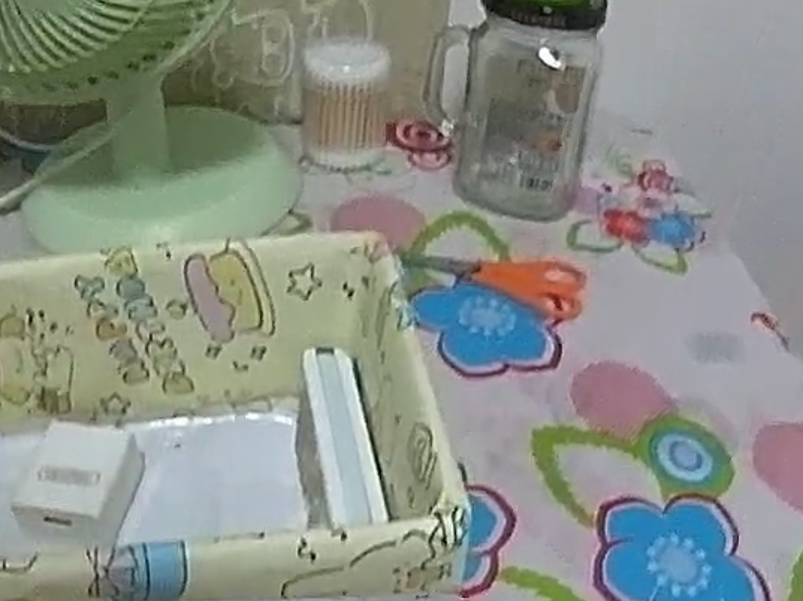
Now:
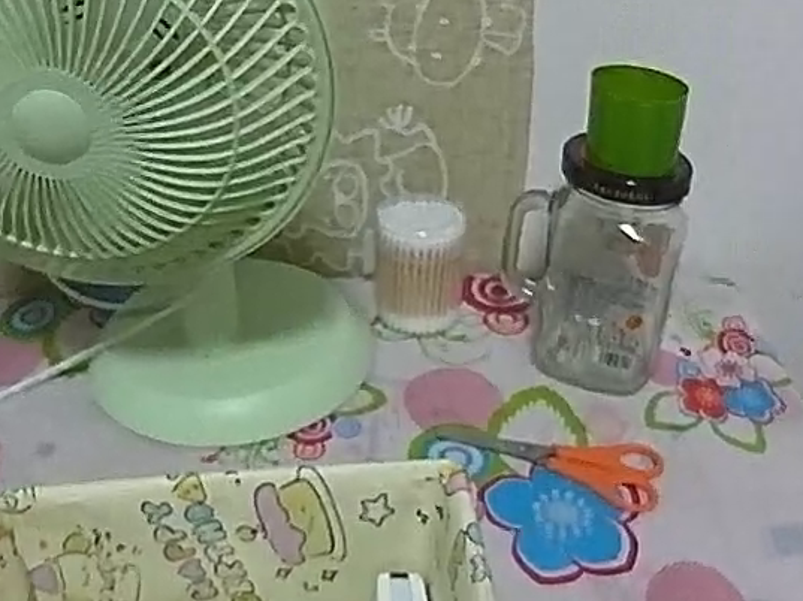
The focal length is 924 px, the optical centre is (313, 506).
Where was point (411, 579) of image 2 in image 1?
[338, 355]
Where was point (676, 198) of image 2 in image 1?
[592, 25]
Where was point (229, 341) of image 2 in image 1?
[159, 173]
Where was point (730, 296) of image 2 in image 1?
[650, 143]
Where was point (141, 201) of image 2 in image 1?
[79, 8]
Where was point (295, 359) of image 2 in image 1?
[224, 185]
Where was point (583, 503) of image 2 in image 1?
[508, 309]
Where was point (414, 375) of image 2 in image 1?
[340, 203]
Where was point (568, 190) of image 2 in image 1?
[488, 22]
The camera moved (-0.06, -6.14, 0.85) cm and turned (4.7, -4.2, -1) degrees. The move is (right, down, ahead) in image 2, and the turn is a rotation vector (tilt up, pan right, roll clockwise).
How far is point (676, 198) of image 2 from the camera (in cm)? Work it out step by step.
Match in image 1: (592, 25)
Lens distortion: too large to triangulate
Estimated depth ≈ 43.5 cm
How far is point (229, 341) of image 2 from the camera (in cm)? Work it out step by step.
Match in image 1: (159, 173)
Lens distortion: too large to triangulate
Estimated depth ≈ 53.3 cm
